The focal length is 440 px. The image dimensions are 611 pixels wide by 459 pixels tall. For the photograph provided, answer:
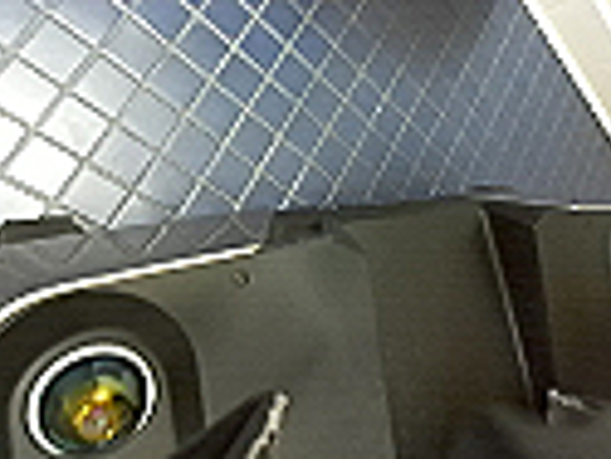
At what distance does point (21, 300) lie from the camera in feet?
0.697

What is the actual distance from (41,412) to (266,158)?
15.78 inches

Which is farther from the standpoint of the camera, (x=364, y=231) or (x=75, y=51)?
(x=75, y=51)

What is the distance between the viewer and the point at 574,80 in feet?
2.888

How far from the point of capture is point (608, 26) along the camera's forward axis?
773 mm

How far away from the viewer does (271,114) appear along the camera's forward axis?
0.559 m

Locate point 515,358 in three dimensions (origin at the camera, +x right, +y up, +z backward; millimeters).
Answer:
(206, -127, -410)

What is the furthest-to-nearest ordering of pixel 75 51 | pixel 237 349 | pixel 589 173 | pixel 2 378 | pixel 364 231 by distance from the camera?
pixel 589 173, pixel 75 51, pixel 364 231, pixel 237 349, pixel 2 378

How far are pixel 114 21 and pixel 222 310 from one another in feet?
1.245

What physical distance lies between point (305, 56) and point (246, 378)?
0.455m

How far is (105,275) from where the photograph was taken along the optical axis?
23.2 cm

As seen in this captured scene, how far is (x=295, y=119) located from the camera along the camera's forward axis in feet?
1.882

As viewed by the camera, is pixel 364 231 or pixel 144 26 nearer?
pixel 364 231

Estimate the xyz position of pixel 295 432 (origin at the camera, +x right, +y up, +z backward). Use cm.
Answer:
(-0.6, -12.4, -26.4)

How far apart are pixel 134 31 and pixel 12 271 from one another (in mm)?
335

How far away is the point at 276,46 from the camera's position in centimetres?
56.2

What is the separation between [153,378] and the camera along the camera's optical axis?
8.83 inches

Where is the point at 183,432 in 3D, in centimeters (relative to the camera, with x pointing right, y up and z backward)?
(-6.3, -10.6, -23.0)

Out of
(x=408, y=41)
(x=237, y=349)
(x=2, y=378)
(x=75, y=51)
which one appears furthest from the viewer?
(x=408, y=41)

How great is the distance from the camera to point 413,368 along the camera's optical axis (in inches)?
14.18

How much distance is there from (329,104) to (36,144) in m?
0.340

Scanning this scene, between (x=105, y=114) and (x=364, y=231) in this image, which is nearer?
(x=364, y=231)

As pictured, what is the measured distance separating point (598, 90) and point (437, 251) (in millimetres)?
779
